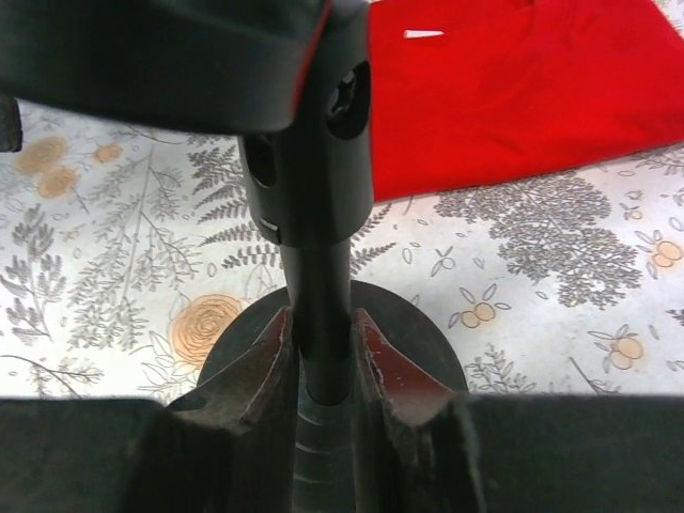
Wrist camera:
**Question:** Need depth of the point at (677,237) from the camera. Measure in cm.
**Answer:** ~23 centimeters.

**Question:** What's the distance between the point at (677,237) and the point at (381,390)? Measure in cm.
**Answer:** ~22 centimeters.

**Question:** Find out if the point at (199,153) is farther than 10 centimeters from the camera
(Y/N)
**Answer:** Y.

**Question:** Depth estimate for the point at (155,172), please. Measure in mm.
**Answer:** ~303 millimeters.

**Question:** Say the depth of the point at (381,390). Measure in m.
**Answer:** ~0.08 meters.

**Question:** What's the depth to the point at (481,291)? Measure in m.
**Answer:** ~0.22 meters.

